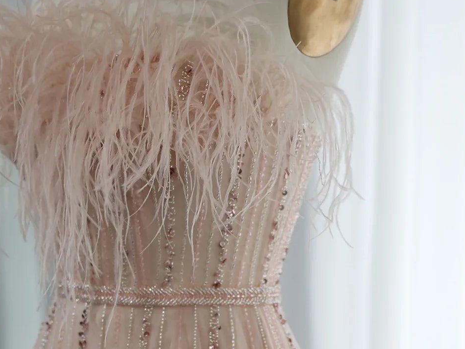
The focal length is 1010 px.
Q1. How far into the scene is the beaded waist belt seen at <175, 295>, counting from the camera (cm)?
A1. Looks like 110.3 cm.

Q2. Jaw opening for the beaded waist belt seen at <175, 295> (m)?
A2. 0.021 m wide.

